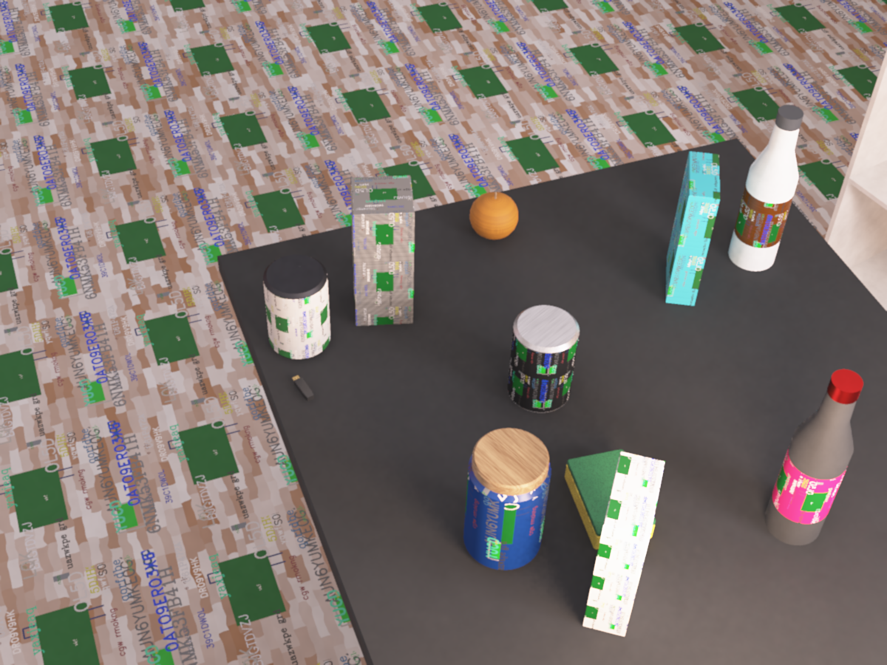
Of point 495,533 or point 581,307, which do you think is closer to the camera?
point 495,533

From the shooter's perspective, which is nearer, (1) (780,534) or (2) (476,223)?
(1) (780,534)

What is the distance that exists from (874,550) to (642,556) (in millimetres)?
331

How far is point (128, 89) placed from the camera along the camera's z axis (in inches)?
115.45

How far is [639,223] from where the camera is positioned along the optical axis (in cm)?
171.2

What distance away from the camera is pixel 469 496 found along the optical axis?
4.174ft

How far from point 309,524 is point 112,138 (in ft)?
3.74

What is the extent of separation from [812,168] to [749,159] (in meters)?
1.06

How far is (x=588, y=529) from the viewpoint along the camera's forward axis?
53.33 inches

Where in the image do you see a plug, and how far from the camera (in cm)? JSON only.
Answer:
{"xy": [303, 388], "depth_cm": 148.0}

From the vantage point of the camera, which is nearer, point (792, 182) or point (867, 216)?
point (792, 182)

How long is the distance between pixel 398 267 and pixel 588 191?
38.1 centimetres

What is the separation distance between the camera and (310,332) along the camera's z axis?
4.890ft

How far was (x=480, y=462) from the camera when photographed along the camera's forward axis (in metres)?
1.24

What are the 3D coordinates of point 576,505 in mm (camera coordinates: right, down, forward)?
(145, 189, 1385)

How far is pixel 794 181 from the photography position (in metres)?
1.56

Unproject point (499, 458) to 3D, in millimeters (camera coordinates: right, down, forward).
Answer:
(55, 124, 1246)

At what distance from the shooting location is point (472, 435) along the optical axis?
1449 millimetres
